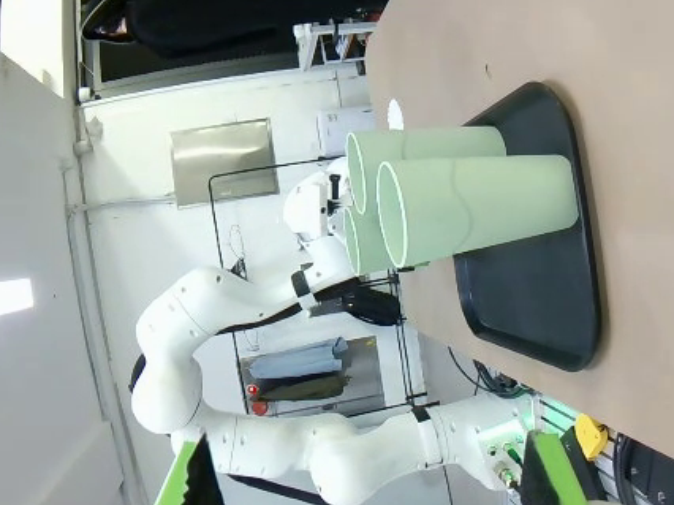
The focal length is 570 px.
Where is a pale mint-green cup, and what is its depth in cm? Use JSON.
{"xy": [443, 206], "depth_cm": 42.1}
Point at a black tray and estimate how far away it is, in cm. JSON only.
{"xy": [529, 290], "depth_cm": 58.3}
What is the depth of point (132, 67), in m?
4.185
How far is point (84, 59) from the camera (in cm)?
410.4
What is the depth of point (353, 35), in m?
3.172
